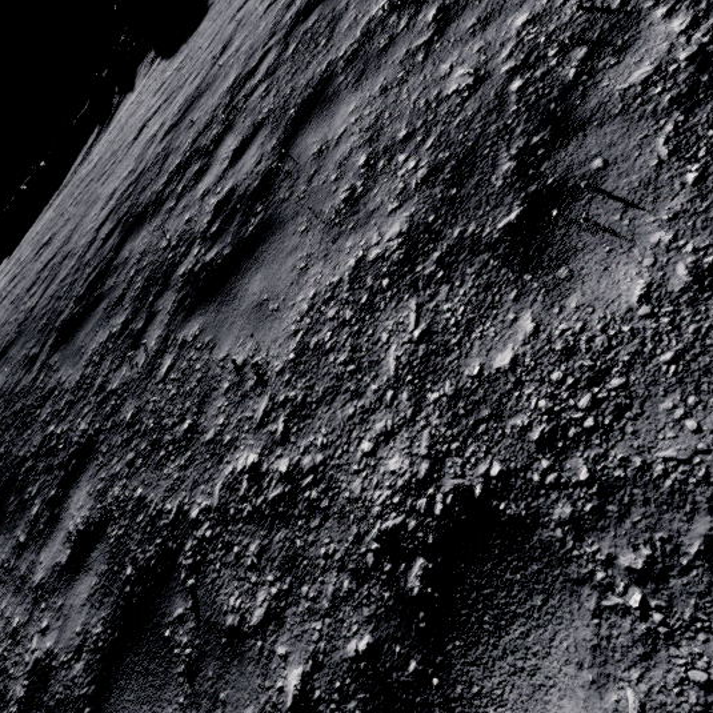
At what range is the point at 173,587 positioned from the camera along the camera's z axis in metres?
2.57

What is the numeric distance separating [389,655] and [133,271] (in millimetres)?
5597

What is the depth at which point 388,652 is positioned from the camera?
1.56 meters

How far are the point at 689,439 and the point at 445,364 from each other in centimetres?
87

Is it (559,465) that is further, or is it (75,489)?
(75,489)

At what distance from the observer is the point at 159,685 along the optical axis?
2.37 metres

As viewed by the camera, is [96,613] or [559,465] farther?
[96,613]

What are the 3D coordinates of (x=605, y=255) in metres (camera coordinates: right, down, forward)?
(0.91, -0.37, 1.49)

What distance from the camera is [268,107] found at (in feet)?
15.6

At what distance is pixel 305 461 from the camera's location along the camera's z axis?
2.18 metres

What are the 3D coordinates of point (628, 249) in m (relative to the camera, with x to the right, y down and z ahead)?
(0.96, -0.38, 1.44)

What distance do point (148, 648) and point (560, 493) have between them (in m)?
2.45

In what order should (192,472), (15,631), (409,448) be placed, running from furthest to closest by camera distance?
(15,631) > (192,472) > (409,448)

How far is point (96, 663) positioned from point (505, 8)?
15.5ft

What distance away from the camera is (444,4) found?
2.97 meters

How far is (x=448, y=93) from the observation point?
8.23 ft

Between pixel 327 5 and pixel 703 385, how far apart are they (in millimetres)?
5764

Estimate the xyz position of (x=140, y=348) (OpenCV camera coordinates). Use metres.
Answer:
(-2.15, -0.10, 4.39)

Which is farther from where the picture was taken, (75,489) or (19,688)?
(75,489)

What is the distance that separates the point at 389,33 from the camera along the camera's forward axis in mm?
3400

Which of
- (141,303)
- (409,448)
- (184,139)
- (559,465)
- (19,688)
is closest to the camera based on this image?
(559,465)

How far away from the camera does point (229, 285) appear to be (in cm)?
357

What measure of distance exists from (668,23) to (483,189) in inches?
38.4
